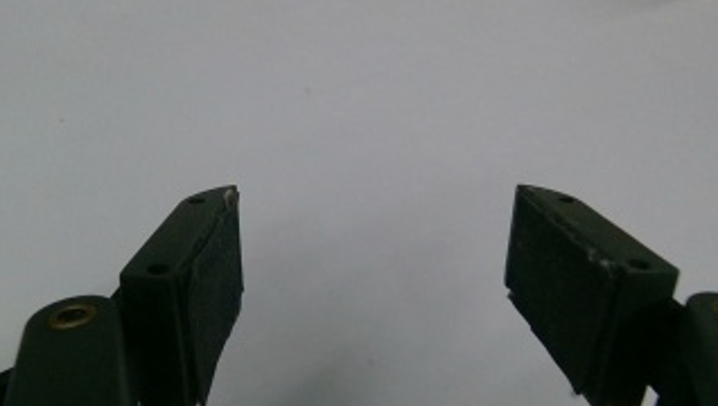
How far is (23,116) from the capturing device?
0.17 meters

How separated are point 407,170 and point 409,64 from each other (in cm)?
5.8

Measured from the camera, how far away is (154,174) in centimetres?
16.3

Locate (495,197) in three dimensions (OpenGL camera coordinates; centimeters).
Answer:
(4.9, 0.2, -17.8)

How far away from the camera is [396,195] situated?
172 mm

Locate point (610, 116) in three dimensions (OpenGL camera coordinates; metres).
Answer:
(0.107, 0.037, -0.211)

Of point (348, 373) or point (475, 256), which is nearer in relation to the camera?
point (348, 373)

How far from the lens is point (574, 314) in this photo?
0.09 metres

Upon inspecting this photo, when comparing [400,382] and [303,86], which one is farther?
[303,86]

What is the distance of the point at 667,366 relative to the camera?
0.245 ft

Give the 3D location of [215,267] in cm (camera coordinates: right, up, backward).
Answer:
(-2.6, -1.2, -8.8)

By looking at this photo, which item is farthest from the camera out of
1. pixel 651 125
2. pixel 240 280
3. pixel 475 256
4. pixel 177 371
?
pixel 651 125

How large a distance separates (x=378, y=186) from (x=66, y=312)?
0.12 m

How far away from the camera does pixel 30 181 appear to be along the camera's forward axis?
0.15m

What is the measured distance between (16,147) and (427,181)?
0.14m

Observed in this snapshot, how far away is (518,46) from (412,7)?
53mm

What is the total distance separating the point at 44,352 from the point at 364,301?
9.6 centimetres

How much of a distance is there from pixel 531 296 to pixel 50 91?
0.582ft

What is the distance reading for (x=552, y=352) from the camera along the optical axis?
9.1 centimetres

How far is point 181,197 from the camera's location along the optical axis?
15.9 centimetres

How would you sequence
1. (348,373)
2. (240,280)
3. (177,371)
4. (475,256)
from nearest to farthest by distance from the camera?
(177,371)
(240,280)
(348,373)
(475,256)

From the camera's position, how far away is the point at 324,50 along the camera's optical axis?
0.689ft

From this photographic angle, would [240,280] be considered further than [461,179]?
No
